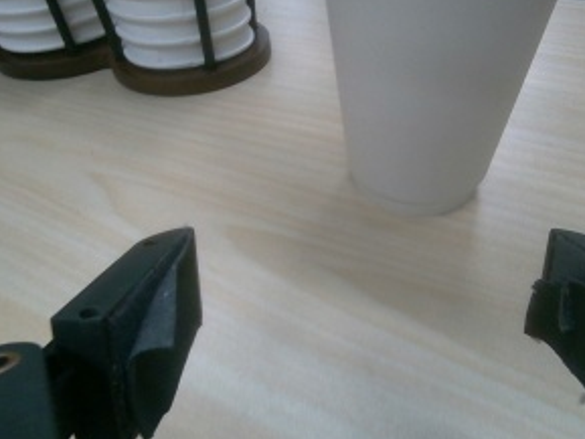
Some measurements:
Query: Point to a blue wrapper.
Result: This photo doesn't show any blue wrapper.
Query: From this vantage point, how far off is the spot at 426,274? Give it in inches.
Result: 6.5 inches
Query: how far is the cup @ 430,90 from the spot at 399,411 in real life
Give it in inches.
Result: 4.0 inches
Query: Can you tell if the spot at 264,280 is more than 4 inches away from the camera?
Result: yes
